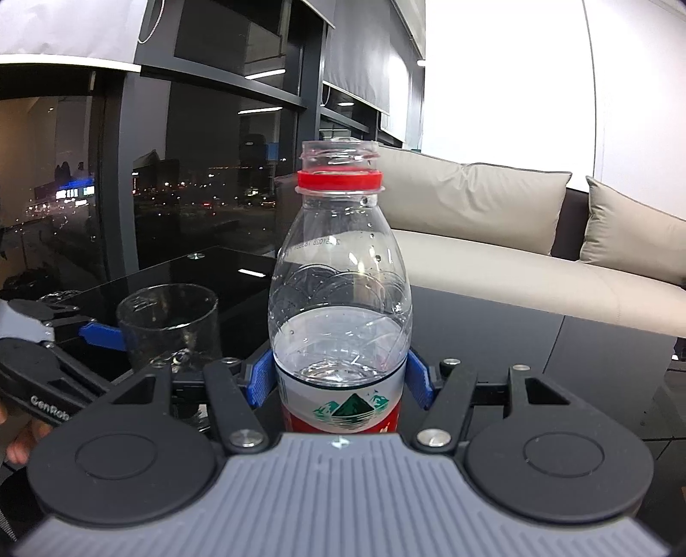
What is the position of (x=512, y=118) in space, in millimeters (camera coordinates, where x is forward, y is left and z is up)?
(1181, -800, 706)

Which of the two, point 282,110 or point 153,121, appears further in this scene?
point 282,110

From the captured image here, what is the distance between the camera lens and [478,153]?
130.1cm

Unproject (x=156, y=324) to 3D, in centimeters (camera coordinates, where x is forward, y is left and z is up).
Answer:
(22.6, 14.8, -4.3)

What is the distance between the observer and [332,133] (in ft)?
8.509

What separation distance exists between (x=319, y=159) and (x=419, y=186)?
1.145 metres

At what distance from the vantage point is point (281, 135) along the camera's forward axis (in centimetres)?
202.9

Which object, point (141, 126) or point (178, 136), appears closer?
point (141, 126)

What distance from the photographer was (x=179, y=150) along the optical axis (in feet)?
4.292

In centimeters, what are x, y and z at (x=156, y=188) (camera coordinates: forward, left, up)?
(123.1, 82.4, 37.7)

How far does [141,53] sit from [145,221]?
749mm

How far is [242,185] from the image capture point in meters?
1.801

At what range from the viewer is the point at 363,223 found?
0.335 feet

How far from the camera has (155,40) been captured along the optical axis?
92.5cm

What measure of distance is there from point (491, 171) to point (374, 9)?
2670 mm

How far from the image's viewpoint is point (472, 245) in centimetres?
102.9

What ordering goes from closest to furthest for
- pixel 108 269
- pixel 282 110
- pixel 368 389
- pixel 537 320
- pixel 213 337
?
pixel 368 389
pixel 213 337
pixel 537 320
pixel 108 269
pixel 282 110

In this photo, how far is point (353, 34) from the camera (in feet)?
7.227

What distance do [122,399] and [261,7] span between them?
7.271 feet

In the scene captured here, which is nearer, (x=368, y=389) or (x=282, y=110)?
(x=368, y=389)

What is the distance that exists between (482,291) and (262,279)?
1.772ft

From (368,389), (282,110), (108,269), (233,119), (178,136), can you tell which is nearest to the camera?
(368,389)

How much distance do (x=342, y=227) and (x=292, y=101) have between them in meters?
2.135
